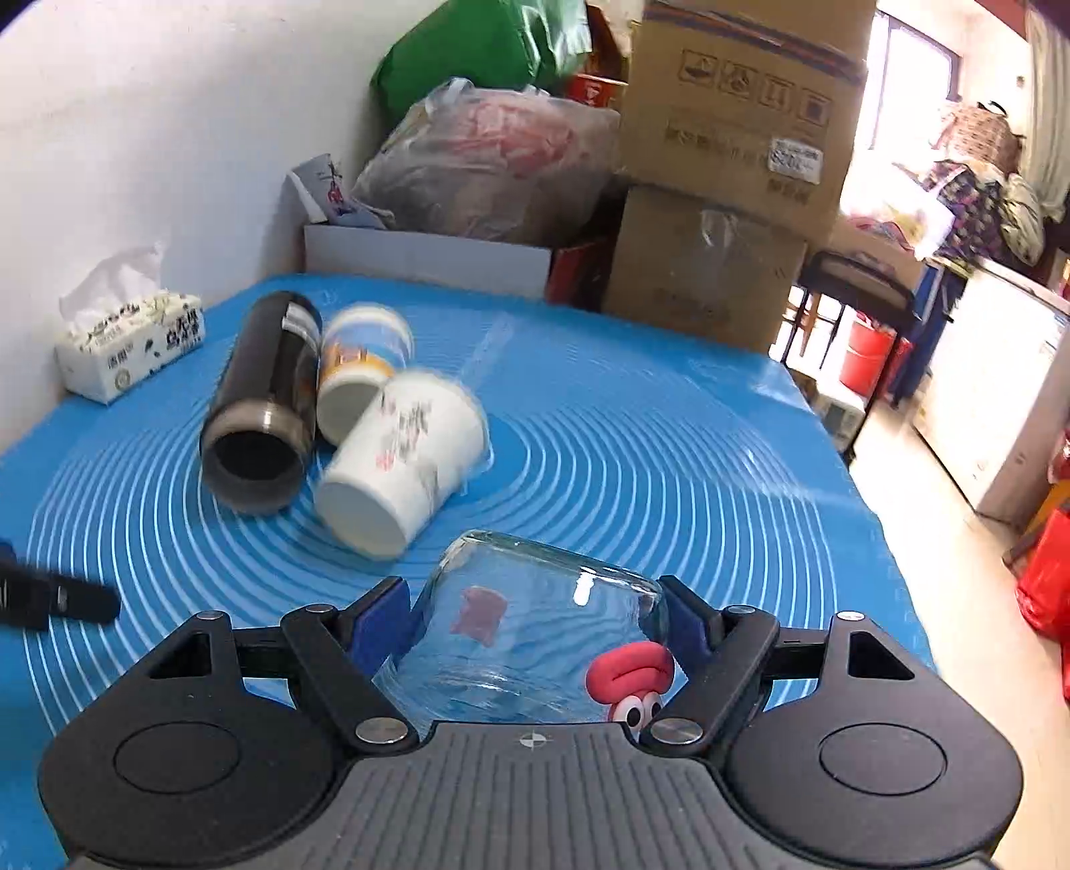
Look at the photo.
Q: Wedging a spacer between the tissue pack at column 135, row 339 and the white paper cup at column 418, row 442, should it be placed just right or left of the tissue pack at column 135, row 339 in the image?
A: right
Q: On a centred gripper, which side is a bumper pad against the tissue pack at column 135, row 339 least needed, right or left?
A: right
